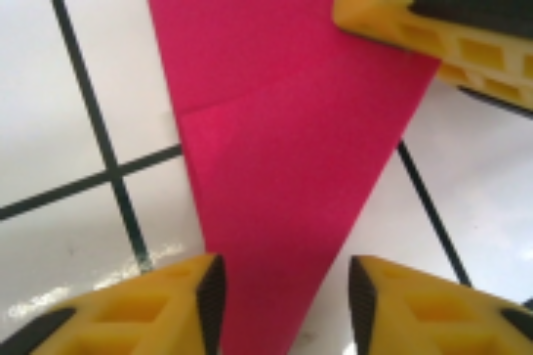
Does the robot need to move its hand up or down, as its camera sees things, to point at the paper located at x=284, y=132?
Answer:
up
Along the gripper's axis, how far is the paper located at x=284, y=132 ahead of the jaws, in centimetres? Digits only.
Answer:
3.6
